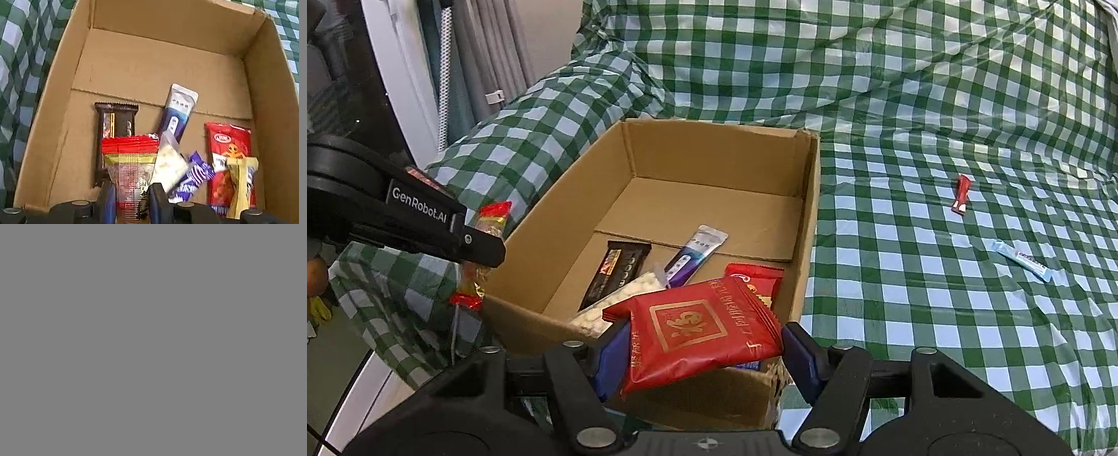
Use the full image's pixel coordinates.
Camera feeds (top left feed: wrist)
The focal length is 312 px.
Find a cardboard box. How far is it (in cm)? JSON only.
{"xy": [284, 85], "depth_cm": 37.0}
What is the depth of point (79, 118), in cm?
39.8
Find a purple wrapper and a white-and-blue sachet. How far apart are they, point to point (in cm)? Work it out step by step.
Purple wrapper: at (190, 179), depth ≈ 34.2 cm
White-and-blue sachet: at (177, 111), depth ≈ 41.7 cm
Offset across the image ≈ 7.8 cm
Depth offset = 41.7 - 34.2 = 7.5 cm
Distance = sqrt(offset across the image^2 + depth offset^2) = sqrt(7.8^2 + 7.5^2) = 10.8 cm
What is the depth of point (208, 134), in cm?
41.3
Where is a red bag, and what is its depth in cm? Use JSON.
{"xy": [226, 152], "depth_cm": 38.9}
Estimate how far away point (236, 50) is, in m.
0.496
